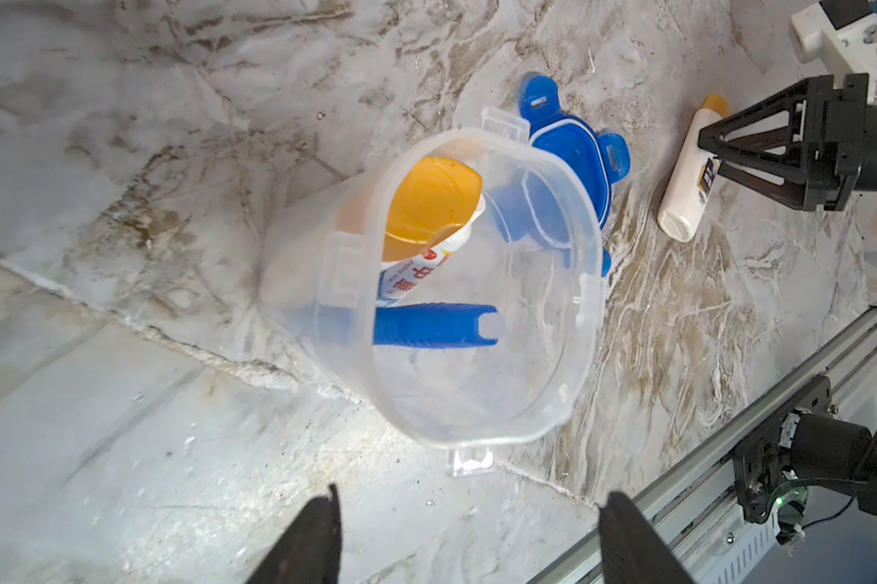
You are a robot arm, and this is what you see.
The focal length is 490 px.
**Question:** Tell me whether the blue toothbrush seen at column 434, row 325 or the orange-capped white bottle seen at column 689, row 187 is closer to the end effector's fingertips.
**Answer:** the blue toothbrush

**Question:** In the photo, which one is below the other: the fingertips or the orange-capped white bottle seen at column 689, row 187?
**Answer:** the fingertips

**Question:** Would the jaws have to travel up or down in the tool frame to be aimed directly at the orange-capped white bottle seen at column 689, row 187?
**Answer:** down

